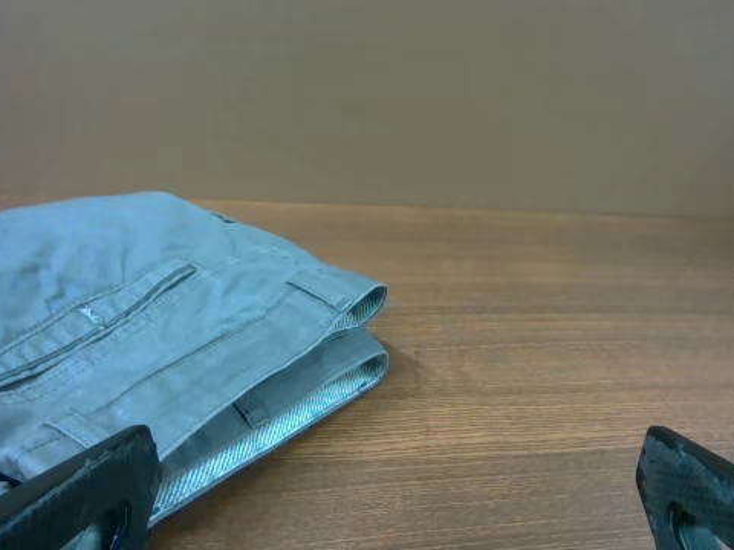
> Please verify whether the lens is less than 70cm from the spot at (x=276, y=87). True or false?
True
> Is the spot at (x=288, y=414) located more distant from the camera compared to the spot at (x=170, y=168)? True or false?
False
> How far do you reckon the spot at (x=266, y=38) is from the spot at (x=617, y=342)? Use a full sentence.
The 3D distance between the spot at (x=266, y=38) and the spot at (x=617, y=342) comes to 45.2cm.
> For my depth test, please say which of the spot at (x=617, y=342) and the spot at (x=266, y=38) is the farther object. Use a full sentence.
In this photo, of the spot at (x=617, y=342) and the spot at (x=266, y=38), the more distant one is the spot at (x=266, y=38).
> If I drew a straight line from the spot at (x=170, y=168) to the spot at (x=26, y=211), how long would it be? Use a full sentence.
The spot at (x=170, y=168) and the spot at (x=26, y=211) are 24.0cm apart.
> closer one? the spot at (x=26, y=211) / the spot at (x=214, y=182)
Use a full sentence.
When the spot at (x=26, y=211) and the spot at (x=214, y=182) are compared by distance to the camera, the closer is the spot at (x=26, y=211).
